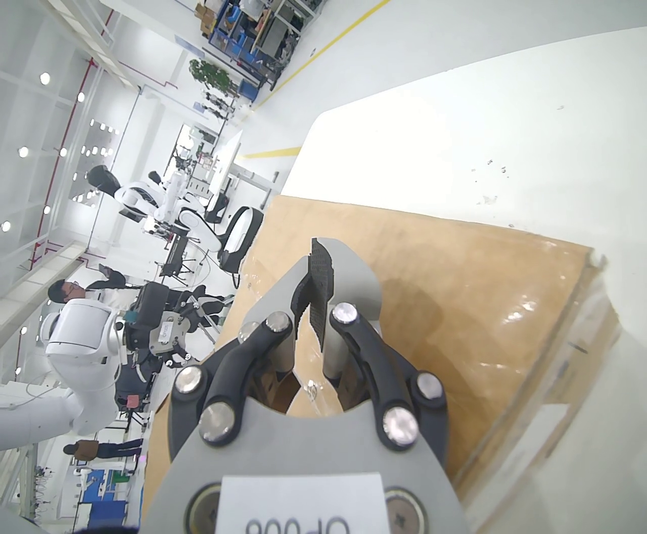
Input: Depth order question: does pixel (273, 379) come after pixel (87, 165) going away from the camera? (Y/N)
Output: N
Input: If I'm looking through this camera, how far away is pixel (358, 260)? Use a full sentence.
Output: Pixel (358, 260) is at a depth of 10.5 centimeters.
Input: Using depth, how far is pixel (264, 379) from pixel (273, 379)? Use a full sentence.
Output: From pixel (264, 379) to pixel (273, 379) it is 0.7 centimeters.
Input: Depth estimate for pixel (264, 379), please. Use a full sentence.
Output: From the lens, pixel (264, 379) is about 7.9 centimeters away.
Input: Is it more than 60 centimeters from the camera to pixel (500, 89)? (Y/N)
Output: N
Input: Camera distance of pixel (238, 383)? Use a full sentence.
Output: As far as I can tell, pixel (238, 383) is 6.5 centimeters from the camera.
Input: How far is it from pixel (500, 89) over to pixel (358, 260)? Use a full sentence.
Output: The vector from pixel (500, 89) to pixel (358, 260) has a length of 31.8 centimeters.
